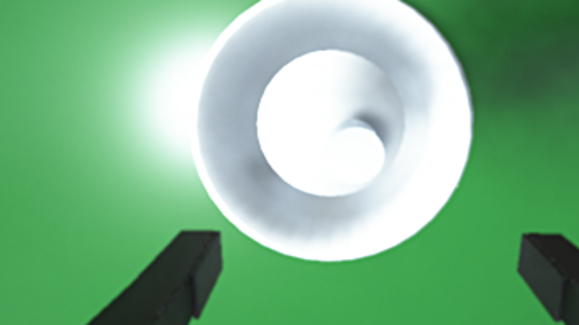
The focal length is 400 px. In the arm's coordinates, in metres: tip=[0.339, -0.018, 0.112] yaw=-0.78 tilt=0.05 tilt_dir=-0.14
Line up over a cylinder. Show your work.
Cylinder: pixel (354, 152)
Going straight down, the gripper lands at: (346, 151)
Offset right in the image ≈ 0.004 m
Offset up in the image ≈ -0.001 m
Image right, in the arm's axes = (cos(yaw), sin(yaw)) = (cos(-0.78), sin(-0.78)) = (0.711, -0.703)
Image up, in the arm's axes = (-sin(yaw), cos(yaw)) = (0.703, 0.711)
Move = offset right × image right + offset up × image up = 0.004 × (0.711, -0.703) + (-0.001) × (0.703, 0.711) = (0.002, -0.004) m
Goal = tip + move = (0.339, -0.018) + (0.002, -0.004) = (0.341, -0.022) m
Length of the move = √(0.002² + (-0.004)²) = 0.004 m
Lined up before moving (within 0.02 m)? 0.004 < 0.02, so yes
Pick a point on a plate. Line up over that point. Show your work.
Plate: pixel (313, 88)
Going straight down, the gripper lands at: (346, 151)
Offset right in the image ≈ -0.018 m
Offset up in the image ≈ 0.030 m
Image right, in the arm's axes = (cos(yaw), sin(yaw)) = (cos(-0.78), sin(-0.78)) = (0.711, -0.703)
Image up, in the arm's axes = (-sin(yaw), cos(yaw)) = (0.703, 0.711)
Move = offset right × image right + offset up × image up = -0.018 × (0.711, -0.703) + 0.030 × (0.703, 0.711) = (0.008, 0.034) m
Goal = tip + move = (0.339, -0.018) + (0.008, 0.034) = (0.347, 0.016) m
Length of the move = √(0.008² + 0.034²) = 0.035 m
Lined up before moving (within 0.02 m)? 0.035 ≥ 0.02, so no
